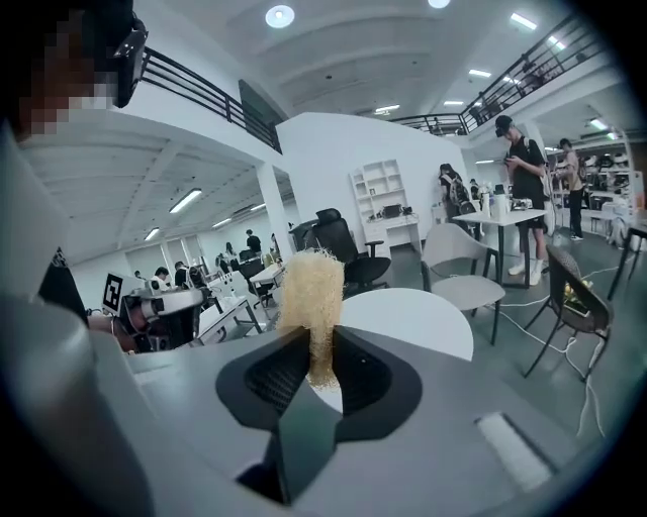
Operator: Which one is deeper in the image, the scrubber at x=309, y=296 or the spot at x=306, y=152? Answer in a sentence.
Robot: It's the spot at x=306, y=152.
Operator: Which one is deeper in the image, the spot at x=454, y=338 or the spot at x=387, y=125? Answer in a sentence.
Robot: It's the spot at x=387, y=125.
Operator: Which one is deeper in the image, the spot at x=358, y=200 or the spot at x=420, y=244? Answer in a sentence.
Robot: It's the spot at x=358, y=200.
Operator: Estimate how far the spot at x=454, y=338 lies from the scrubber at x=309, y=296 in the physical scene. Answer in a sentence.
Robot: It comes to 0.47 m.
